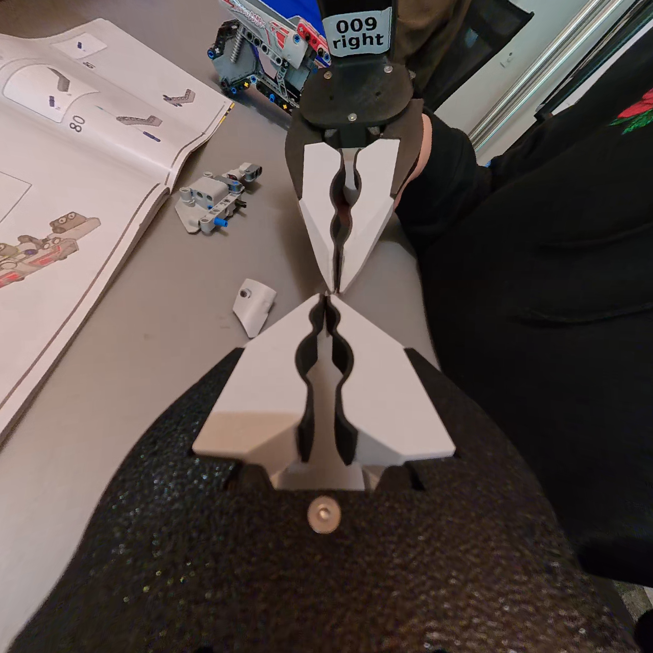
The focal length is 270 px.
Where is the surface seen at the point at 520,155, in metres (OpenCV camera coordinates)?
(0.211, -0.186, 0.299)

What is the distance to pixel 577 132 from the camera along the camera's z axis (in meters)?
0.24

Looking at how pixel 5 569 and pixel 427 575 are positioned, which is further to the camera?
pixel 5 569

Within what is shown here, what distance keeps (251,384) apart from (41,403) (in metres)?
0.11

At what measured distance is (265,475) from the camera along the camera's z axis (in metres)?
0.06

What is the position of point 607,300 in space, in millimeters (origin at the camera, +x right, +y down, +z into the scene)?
(187, -18, 183)

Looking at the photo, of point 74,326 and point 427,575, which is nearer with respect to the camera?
point 427,575

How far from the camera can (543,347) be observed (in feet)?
0.68

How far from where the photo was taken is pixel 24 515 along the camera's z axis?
10.3 centimetres

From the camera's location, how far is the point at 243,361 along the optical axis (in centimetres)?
9.1

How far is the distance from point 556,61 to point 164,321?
14.290ft

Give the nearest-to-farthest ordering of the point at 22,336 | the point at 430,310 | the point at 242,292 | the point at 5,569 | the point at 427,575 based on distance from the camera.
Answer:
1. the point at 427,575
2. the point at 5,569
3. the point at 22,336
4. the point at 242,292
5. the point at 430,310

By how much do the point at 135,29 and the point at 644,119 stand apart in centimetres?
46.2

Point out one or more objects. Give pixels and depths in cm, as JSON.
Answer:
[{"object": "grey table", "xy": [141, 371], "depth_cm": 14.5}, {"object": "lettered label", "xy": [358, 33], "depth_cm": 16.8}, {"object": "booklet", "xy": [88, 159], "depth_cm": 17.2}]

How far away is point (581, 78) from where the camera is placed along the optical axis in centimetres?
57.4

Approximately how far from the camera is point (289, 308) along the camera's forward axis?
8.53 inches

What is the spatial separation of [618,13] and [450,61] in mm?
3119

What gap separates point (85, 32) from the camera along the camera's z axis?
0.24 metres
